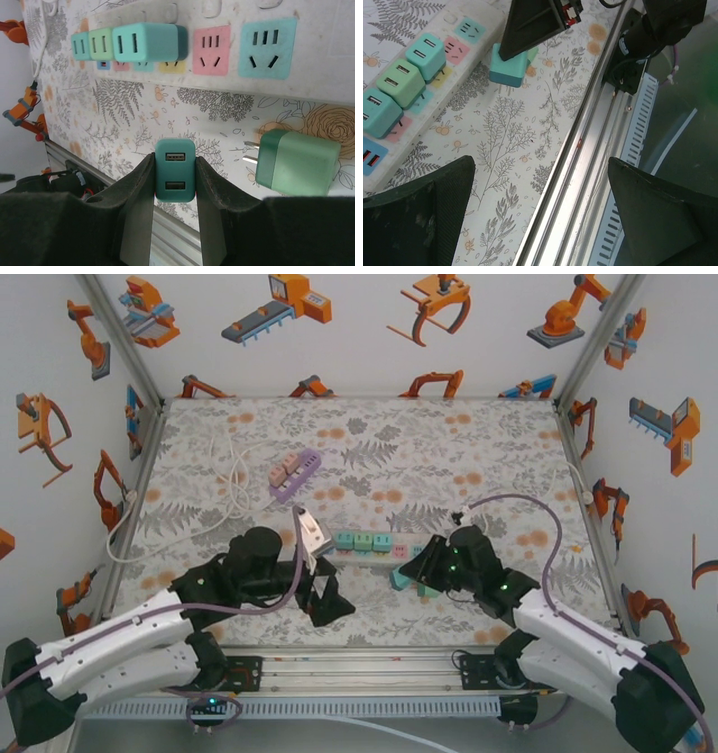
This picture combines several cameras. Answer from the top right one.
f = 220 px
- Checking alignment with the aluminium rail seen at <585, 138>: does the arm go left or right?
- right
- What is the depth value of the aluminium rail seen at <585, 138>? No need to be exact.
- about 36 centimeters
